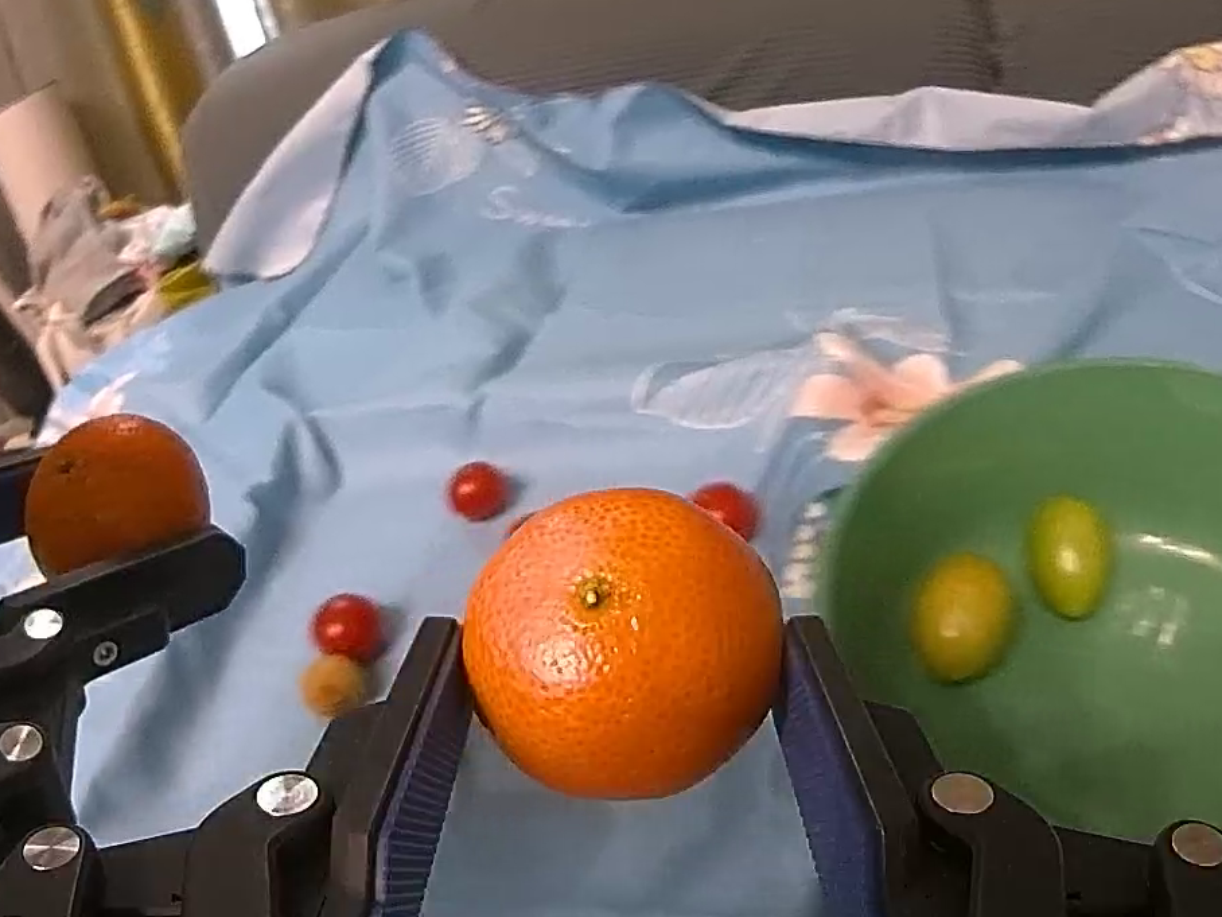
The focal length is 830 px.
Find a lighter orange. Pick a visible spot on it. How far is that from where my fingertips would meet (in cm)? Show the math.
Where the fingertips would meet: at (630, 652), depth ≈ 12.9 cm
Lighter orange: at (623, 641), depth ≈ 9.6 cm
Forward = object depth - fingertip depth = 9.6 - 12.9 = -3.3 cm
Right of the fingertips ≈ -0.1 cm
Down from the fingertips ≈ -1.1 cm
Straight-line distance = √(forward² + right² + down²) = √((-3.3)² + (-0.1)² + (-1.1)²) = 3.5 cm
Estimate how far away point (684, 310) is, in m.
0.489
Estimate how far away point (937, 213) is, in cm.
51.1
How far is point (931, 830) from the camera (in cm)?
6.9
